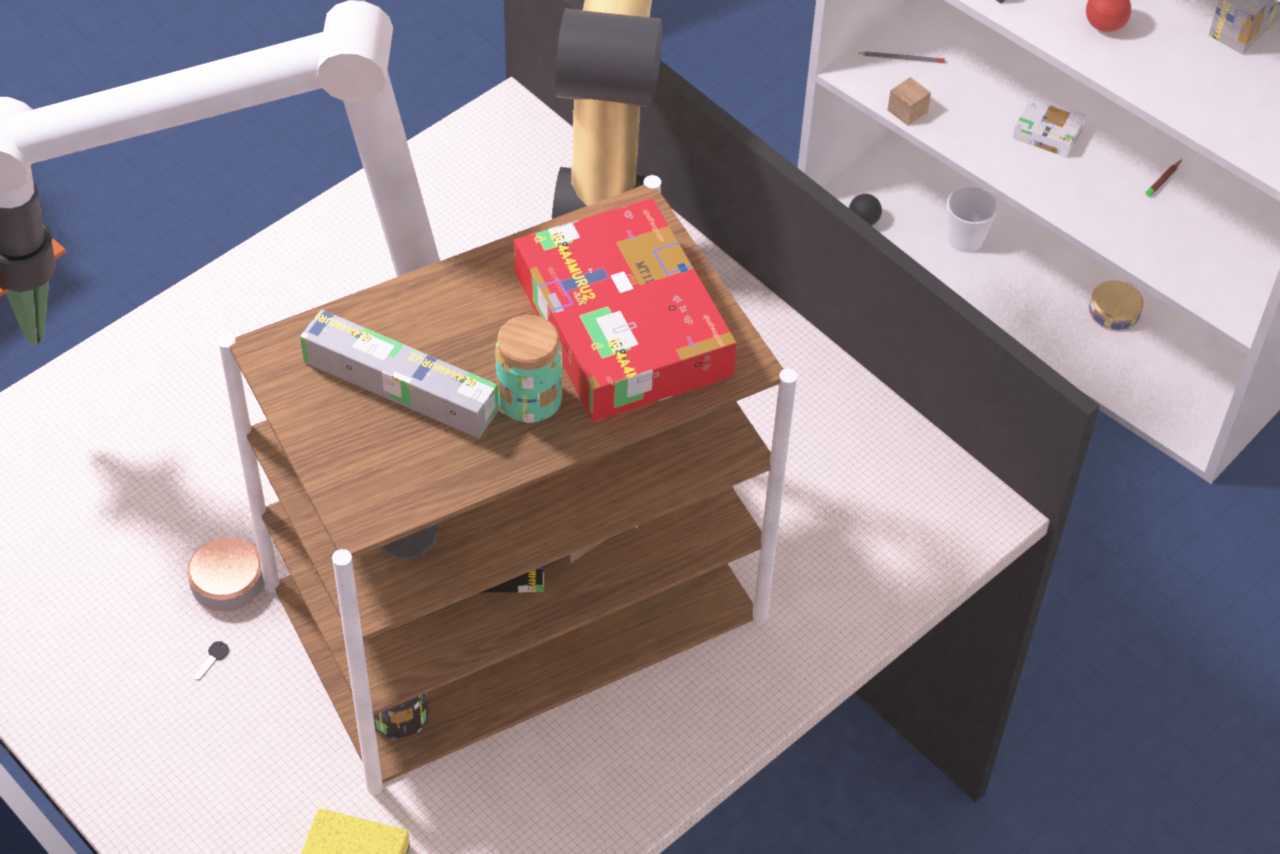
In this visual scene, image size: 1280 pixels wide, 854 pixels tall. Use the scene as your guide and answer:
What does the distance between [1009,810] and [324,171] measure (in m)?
1.612

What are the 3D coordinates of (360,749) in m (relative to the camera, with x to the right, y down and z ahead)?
(-0.307, 0.354, 2.591)

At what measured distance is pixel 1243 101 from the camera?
3315 mm

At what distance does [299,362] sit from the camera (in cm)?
234.7

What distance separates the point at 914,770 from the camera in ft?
11.119

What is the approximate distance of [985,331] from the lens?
2693 mm

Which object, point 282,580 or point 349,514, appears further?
point 282,580

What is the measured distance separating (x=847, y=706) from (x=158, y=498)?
1.138 metres

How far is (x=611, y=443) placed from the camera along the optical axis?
2.296 meters

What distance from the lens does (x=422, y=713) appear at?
2582mm

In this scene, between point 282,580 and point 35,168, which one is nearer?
point 282,580

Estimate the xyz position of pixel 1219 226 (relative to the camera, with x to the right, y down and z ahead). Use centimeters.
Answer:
(88.1, -30.5, 359.0)

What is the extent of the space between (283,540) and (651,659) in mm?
435

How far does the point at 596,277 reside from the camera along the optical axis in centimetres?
235.1

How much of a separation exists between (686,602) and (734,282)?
493 millimetres

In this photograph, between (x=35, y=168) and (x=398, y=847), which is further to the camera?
(x=35, y=168)

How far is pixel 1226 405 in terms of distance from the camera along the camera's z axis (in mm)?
3777

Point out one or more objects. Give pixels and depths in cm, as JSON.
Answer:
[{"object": "jar", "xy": [529, 368], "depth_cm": 223.7}, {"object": "box", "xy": [400, 373], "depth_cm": 228.8}]
